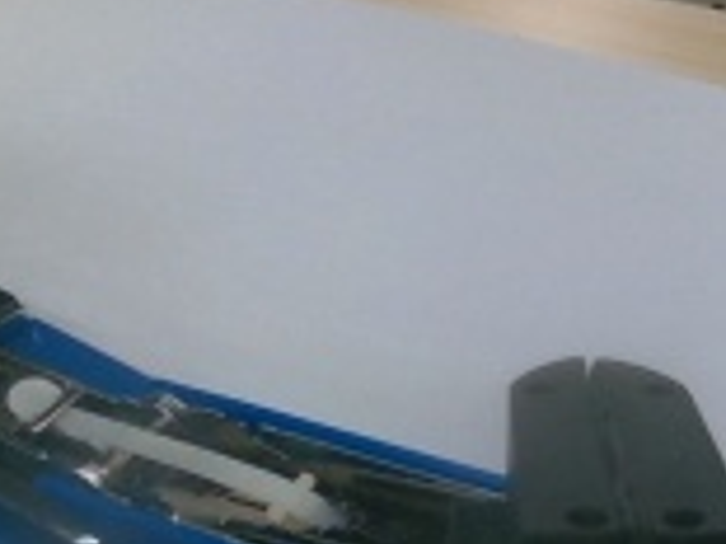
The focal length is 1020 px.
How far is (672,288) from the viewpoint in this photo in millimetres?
216

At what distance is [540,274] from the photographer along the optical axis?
0.22m

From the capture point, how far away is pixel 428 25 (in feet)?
1.09

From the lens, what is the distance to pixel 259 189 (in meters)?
0.26

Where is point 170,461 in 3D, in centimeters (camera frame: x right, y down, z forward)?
(-2.6, 2.7, 14.4)

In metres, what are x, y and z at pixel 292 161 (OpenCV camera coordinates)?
(-0.017, -0.028, 0.272)

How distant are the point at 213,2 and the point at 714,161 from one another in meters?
0.18

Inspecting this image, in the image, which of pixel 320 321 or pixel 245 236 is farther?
pixel 245 236

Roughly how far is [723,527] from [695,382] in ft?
0.42

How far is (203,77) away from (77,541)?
0.620 feet

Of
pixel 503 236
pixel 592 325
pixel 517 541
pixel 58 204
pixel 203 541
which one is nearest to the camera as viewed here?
pixel 517 541

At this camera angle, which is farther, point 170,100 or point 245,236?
point 170,100

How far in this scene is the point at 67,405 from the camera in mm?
157

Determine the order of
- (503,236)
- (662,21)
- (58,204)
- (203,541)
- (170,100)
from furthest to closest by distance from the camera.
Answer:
(662,21)
(170,100)
(58,204)
(503,236)
(203,541)

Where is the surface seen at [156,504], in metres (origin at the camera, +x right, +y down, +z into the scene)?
(-0.027, 0.031, 0.139)

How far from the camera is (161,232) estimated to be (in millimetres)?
251

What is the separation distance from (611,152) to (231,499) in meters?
0.16

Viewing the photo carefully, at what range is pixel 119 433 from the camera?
0.15 meters

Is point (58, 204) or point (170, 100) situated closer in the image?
point (58, 204)

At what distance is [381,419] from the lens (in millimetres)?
193

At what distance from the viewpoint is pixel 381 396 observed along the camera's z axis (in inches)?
7.80

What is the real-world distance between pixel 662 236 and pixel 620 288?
0.02 metres

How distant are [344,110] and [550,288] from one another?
98 millimetres
